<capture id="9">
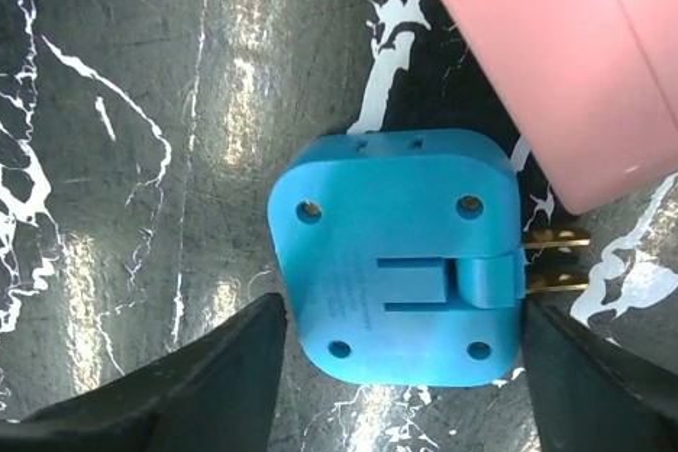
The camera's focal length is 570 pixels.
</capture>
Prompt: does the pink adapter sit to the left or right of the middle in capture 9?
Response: right

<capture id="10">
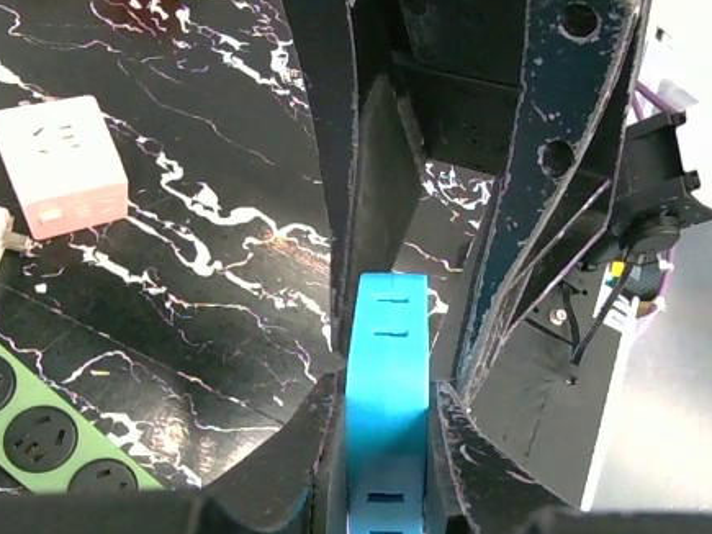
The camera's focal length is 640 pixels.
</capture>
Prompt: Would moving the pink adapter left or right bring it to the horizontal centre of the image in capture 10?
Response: right

